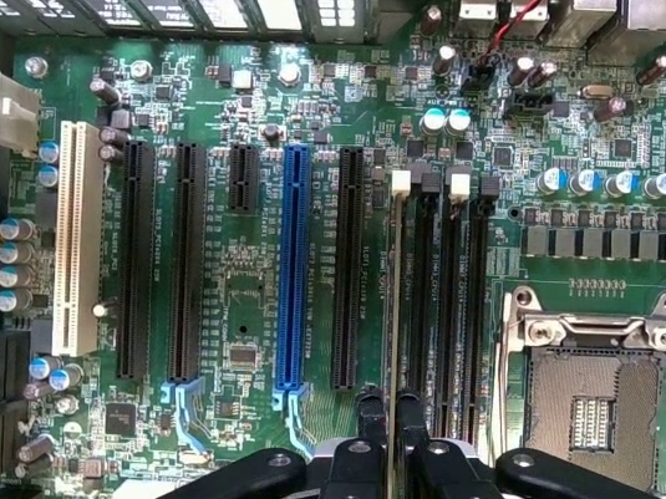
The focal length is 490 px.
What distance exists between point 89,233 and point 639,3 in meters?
0.205

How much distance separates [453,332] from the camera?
0.595 feet

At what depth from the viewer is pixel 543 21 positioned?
17.3 centimetres

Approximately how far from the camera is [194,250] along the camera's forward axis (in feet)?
0.616

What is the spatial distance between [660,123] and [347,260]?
0.430 ft

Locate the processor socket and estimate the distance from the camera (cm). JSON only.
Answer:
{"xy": [593, 397], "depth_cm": 17.9}

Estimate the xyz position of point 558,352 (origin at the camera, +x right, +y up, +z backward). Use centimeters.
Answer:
(8.5, -3.9, -18.0)

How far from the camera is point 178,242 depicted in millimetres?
183

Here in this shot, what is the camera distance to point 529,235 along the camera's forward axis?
7.08 inches

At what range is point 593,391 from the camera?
7.06 inches

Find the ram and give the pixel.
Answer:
(396, 305)

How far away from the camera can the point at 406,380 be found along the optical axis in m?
0.183

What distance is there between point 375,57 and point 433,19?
0.026m

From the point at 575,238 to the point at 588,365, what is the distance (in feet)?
0.159

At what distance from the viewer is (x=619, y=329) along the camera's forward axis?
7.07 inches

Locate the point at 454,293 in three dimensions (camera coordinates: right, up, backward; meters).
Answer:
(0.046, -0.016, -0.182)
